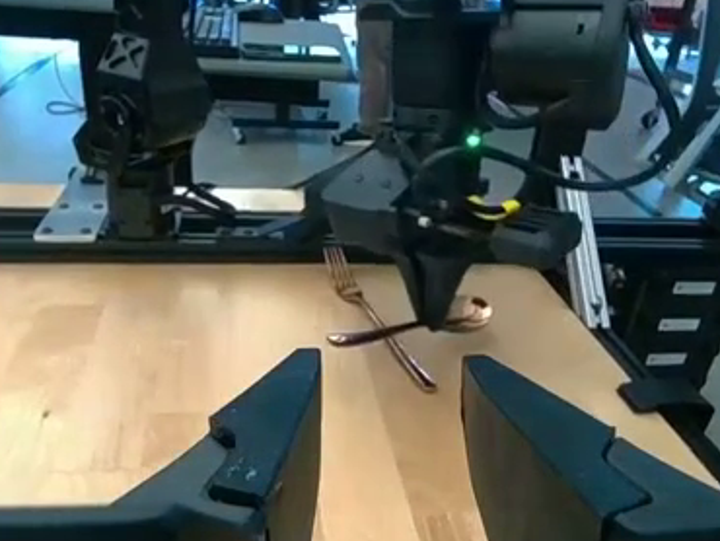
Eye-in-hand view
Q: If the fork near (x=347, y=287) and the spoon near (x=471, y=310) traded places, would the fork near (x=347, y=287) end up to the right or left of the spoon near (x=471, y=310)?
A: right
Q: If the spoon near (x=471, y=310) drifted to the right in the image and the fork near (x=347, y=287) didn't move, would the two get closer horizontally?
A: no
